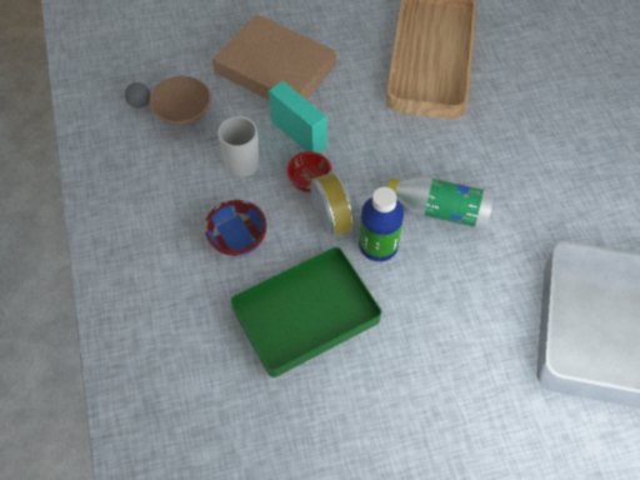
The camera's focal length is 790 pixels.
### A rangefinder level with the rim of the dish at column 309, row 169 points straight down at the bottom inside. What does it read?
2.0 cm.

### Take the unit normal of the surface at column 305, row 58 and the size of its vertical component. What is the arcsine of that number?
90°.

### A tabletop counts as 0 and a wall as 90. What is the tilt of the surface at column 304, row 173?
1°.

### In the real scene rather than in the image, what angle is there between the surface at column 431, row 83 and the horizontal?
0°.

